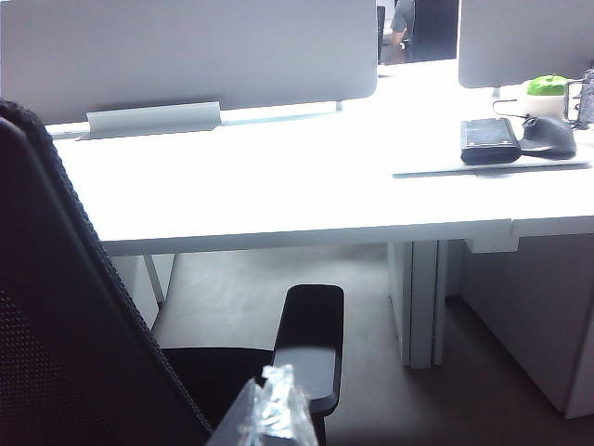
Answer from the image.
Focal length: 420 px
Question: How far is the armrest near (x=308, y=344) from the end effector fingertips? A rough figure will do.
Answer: Approximately 44cm.

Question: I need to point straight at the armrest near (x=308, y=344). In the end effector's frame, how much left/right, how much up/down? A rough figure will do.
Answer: Right: 1cm, then down: 32cm.

